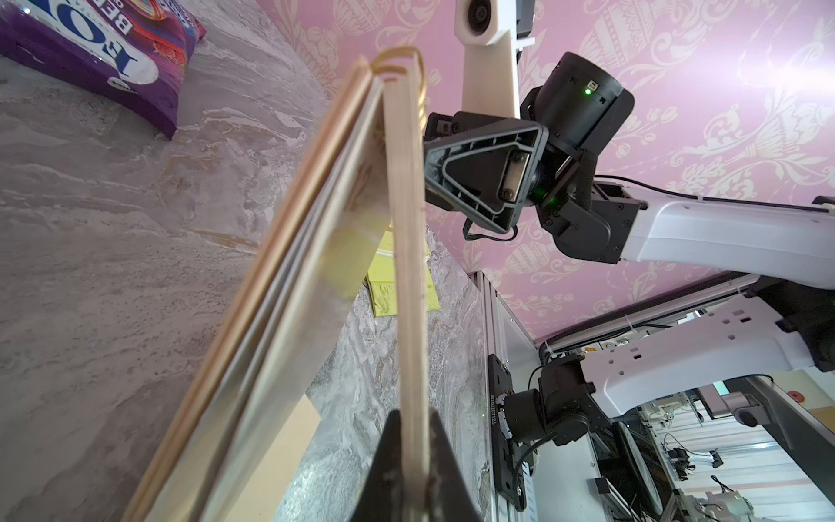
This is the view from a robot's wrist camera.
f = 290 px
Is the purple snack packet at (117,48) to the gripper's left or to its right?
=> To reach the purple snack packet at (117,48), the hand has to go left.
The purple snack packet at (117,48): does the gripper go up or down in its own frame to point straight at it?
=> In gripper coordinates, pointing straight at the purple snack packet at (117,48) requires the gripper to move up.
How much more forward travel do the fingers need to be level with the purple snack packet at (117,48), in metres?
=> The axial distance from the jaws to the purple snack packet at (117,48) is 0.173 metres.
